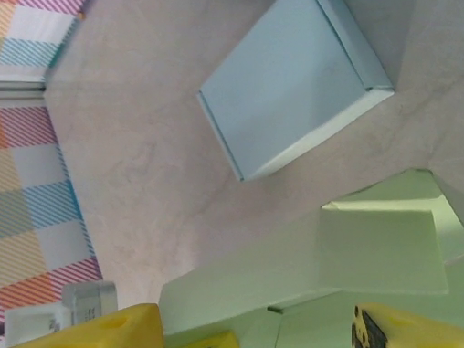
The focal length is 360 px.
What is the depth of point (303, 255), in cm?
14.2
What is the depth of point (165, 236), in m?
0.526
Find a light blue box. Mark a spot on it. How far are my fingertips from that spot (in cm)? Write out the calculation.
Where the fingertips would meet: pixel (255, 321), depth ≈ 9.3 cm
Light blue box: pixel (303, 75), depth ≈ 27.5 cm
Ahead = object depth - fingertip depth = 27.5 - 9.3 = 18.2 cm
Right of the fingertips ≈ 4.0 cm
Down from the fingertips ≈ -12.0 cm
Straight-line distance = √(ahead² + right² + down²) = √(18.2² + 4.0² + (-12.0)²) = 22.2 cm
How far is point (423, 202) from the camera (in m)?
0.135
